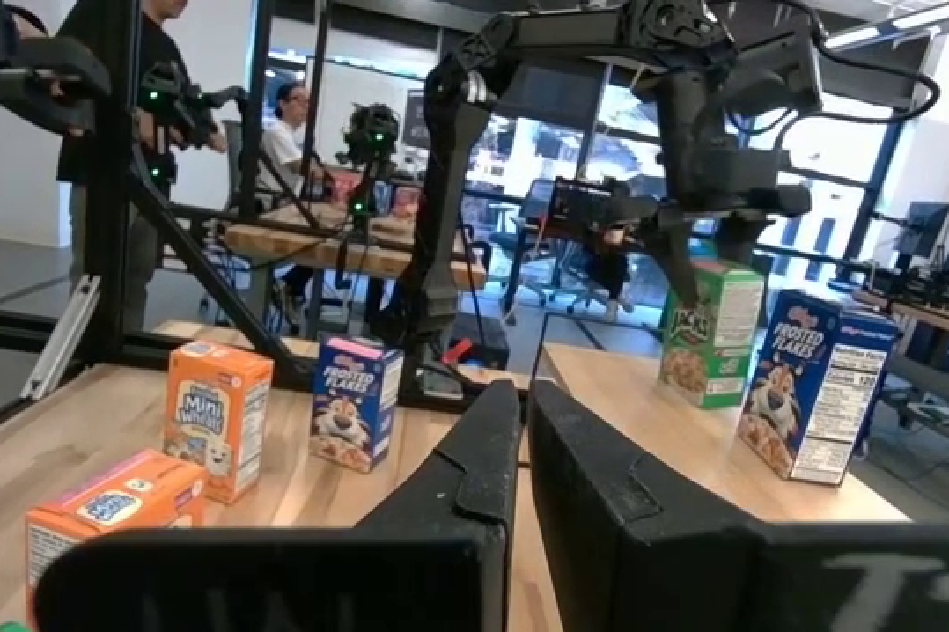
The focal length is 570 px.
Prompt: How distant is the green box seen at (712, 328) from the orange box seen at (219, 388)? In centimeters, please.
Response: 42.4 cm

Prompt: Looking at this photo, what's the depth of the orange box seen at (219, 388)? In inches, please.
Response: 18.3 in

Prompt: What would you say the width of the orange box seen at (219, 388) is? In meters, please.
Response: 0.080 m

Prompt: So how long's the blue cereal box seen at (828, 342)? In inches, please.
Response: 4.8 in

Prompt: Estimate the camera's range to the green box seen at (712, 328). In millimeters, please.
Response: 507 mm

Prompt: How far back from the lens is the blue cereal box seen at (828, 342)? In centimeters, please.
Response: 36.9 cm

